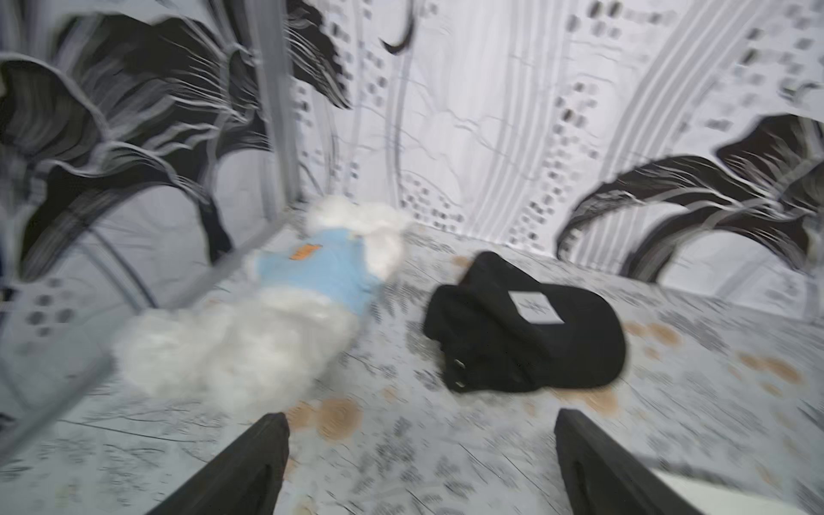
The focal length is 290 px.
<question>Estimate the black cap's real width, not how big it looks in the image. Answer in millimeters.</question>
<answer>142</answer>
